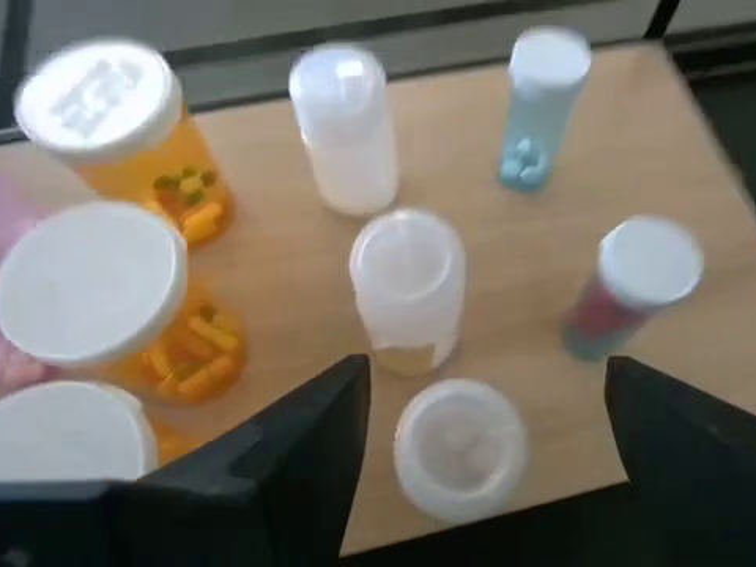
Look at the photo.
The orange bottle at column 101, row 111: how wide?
Around 4.4 centimeters across.
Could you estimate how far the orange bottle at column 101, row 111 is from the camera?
The depth is 15.0 centimeters.
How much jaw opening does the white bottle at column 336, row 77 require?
Around 3.1 centimeters across.
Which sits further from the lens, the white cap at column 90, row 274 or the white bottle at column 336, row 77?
The white bottle lies farther out.
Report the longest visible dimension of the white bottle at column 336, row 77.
That's around 6.5 centimeters.
